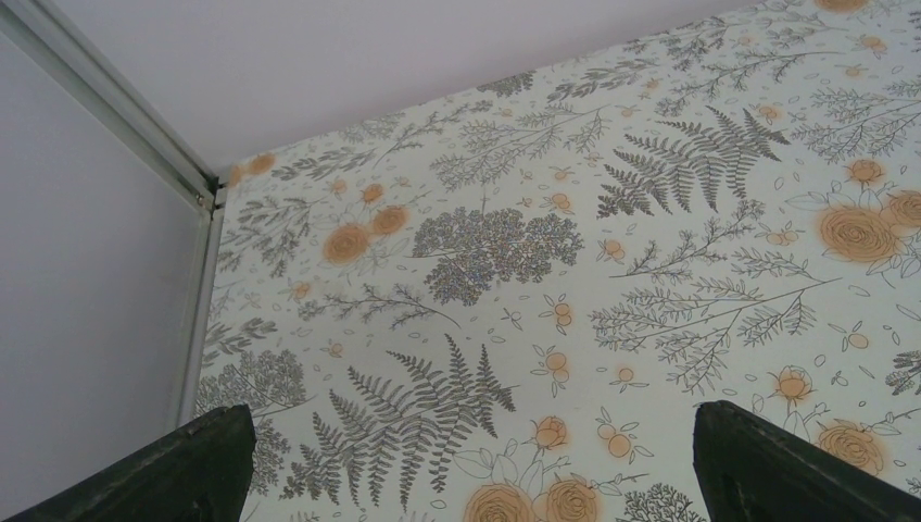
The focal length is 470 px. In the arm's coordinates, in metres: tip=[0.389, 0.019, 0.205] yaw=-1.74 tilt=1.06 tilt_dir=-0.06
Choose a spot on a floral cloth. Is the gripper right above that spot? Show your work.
Floral cloth: pixel (590, 247)
Where the gripper would land: below the image
Offset right in the image ≈ 0.050 m
Offset up in the image ≈ 0.177 m
Image right, in the arm's axes = (cos(yaw), sin(yaw)) = (cos(-1.74), sin(-1.74)) = (-0.168, -0.986)
Image up, in the arm's axes = (-sin(yaw), cos(yaw)) = (0.986, -0.168)
Move = offset right × image right + offset up × image up = 0.050 × (-0.168, -0.986) + 0.177 × (0.986, -0.168) = (0.166, -0.079) m
Goal = tip + move = (0.389, 0.019) + (0.166, -0.079) = (0.555, -0.060) m
Length of the move = √(0.166² + (-0.079)²) = 0.184 m
Lined up (within 0.02 m)? 0.184 ≥ 0.02, so no
